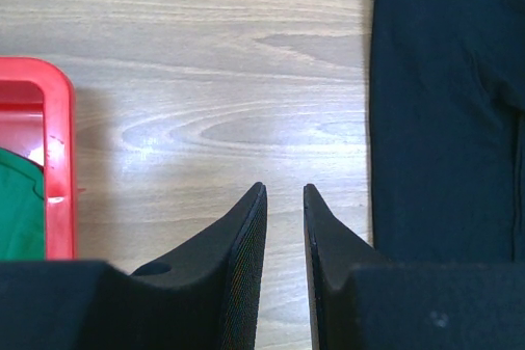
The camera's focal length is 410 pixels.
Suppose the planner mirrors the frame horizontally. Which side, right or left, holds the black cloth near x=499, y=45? Left.
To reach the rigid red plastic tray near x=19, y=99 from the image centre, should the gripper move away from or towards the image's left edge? Towards.
